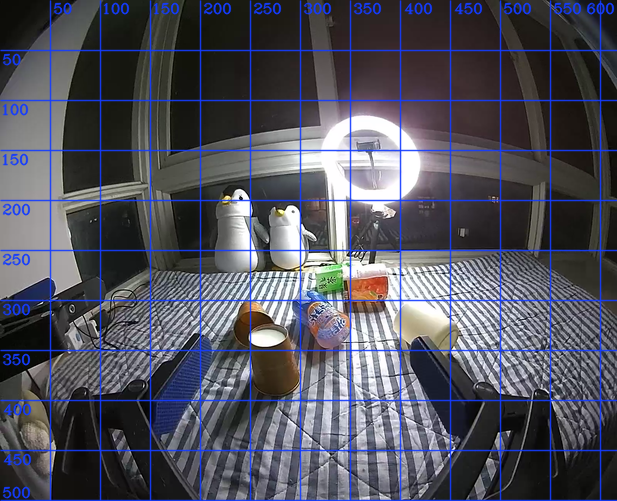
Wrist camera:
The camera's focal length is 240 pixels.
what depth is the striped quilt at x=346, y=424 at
9.8 in.
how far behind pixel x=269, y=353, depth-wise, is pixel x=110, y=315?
8.7 in.
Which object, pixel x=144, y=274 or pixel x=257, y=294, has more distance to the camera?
Pixel x=144, y=274.
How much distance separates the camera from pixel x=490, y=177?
26.0 in.
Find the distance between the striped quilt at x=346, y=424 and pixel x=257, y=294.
16.8 in.
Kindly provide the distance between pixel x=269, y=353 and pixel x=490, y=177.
36.9 in.
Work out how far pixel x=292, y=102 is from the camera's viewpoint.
26.0 in.
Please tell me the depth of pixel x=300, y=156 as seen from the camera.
27.6 in.
